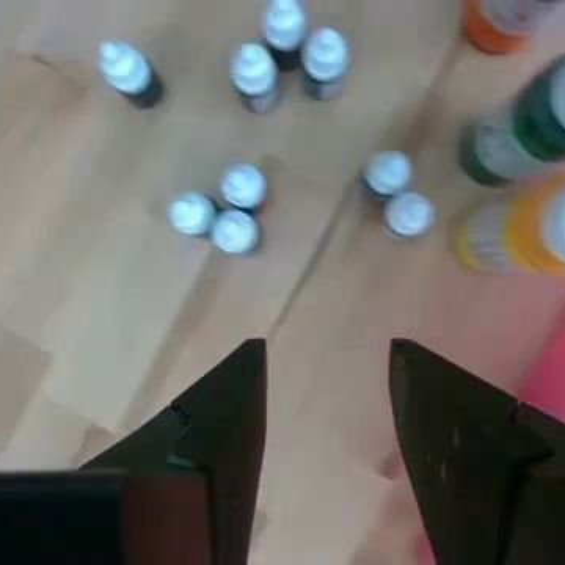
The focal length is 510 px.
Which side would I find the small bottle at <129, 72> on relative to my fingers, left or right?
Left, judging by the image.
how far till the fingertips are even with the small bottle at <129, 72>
Close to 127 millimeters.
